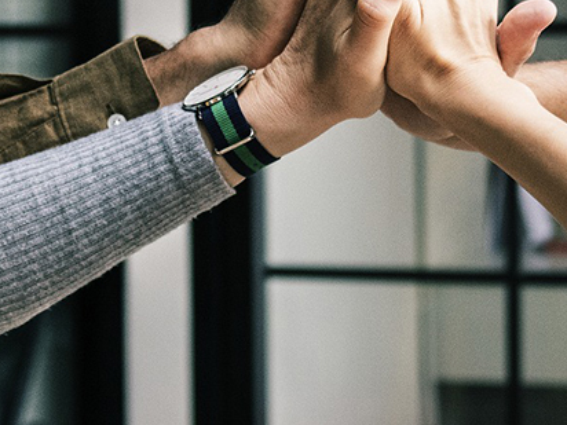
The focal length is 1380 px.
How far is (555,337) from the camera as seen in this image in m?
3.37

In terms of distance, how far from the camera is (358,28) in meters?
1.26

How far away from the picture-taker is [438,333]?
11.4 ft

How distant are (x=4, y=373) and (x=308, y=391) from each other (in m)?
0.79

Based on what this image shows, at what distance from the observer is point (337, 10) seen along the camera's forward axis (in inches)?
51.1

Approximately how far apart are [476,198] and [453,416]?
1.83 feet

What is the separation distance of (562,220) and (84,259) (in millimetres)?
339

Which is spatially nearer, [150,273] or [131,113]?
[131,113]

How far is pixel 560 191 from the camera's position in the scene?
98 cm

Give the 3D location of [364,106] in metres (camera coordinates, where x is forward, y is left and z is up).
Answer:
(1.30, -0.08, 0.10)

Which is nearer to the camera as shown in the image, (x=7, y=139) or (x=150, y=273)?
(x=7, y=139)

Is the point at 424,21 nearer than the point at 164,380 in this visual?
Yes

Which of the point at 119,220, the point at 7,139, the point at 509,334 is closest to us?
the point at 119,220

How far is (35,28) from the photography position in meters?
3.57

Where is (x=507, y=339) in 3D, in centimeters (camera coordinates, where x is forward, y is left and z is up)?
(341, -56, -32)

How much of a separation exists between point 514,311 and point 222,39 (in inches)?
84.4

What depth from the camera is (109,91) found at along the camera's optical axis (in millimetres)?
1230

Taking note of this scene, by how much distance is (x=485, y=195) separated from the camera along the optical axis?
11.2ft

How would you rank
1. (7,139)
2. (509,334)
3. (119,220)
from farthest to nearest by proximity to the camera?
(509,334) → (7,139) → (119,220)

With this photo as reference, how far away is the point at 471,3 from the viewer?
4.30 feet

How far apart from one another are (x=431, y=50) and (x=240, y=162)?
0.25 metres

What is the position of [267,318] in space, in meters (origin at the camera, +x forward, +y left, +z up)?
(3.58, 0.04, -0.27)

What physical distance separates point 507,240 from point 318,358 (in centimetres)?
59
